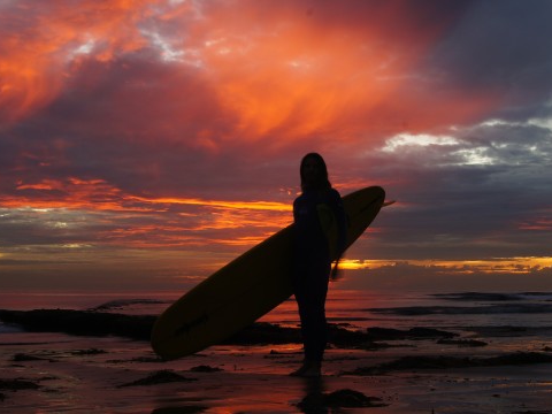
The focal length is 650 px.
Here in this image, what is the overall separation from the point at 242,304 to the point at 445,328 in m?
9.73

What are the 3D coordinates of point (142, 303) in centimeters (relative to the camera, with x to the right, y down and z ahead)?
(-926, 666, 4556)

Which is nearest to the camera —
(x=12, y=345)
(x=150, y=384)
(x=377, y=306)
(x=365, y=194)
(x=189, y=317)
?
(x=150, y=384)

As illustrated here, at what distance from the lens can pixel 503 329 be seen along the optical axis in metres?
14.1

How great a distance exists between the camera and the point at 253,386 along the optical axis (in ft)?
17.4

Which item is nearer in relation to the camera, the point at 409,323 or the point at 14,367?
the point at 14,367

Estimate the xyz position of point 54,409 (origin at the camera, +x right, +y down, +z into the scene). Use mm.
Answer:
(-1467, 1348, 4396)

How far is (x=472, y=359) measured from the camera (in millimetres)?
7057

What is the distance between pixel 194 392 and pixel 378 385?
148 centimetres

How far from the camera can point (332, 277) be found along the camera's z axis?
270 inches

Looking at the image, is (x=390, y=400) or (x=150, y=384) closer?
(x=390, y=400)

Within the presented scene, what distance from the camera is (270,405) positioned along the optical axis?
14.2ft

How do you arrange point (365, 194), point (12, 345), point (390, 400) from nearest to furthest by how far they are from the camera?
point (390, 400) < point (365, 194) < point (12, 345)

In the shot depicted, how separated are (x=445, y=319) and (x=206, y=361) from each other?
1582cm

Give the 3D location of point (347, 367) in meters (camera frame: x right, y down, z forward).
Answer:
(0.75, 1.67, 6.73)

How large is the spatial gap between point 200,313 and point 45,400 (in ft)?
7.92

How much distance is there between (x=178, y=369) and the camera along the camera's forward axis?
22.5 ft

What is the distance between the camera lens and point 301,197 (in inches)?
260

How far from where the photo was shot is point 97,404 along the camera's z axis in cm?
456

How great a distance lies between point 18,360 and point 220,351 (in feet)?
8.74

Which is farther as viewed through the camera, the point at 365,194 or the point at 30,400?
the point at 365,194

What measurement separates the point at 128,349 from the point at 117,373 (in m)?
3.69

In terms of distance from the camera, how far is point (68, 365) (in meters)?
7.56
